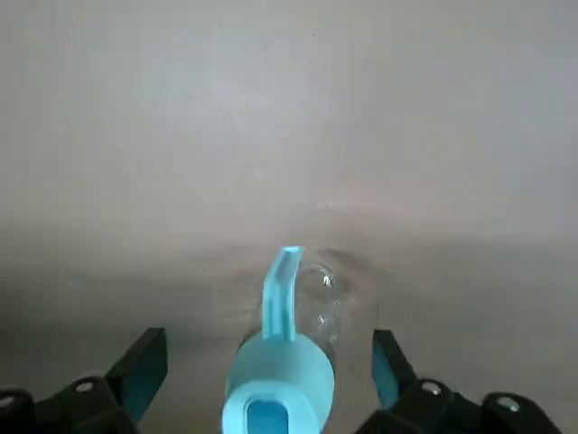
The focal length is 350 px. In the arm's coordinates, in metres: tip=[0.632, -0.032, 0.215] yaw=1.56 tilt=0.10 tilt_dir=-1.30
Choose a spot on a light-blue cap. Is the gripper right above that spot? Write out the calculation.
Light-blue cap: pixel (282, 379)
Where the gripper would land: (305, 238)
Error right in the picture ~ 0.000 m
Error up in the picture ~ -0.039 m
Picture right, in the arm's axes = (cos(yaw), sin(yaw)) = (cos(1.56), sin(1.56)) = (0.011, 1.000)
Picture up, in the arm's axes = (-sin(yaw), cos(yaw)) = (-1.000, 0.011)
Move = error right * picture right + error up * picture up = 0.000 * (0.011, 1.000) + (-0.039) * (-1.000, 0.011) = (0.039, 0.000) m
Target = tip + move = (0.632, -0.032) + (0.039, 0.000) = (0.671, -0.032) m
Length of the move = sqrt(0.039**2 + 0.000**2) = 0.039 m
Lined up (within 0.02 m)? 0.039 >= 0.02, so no
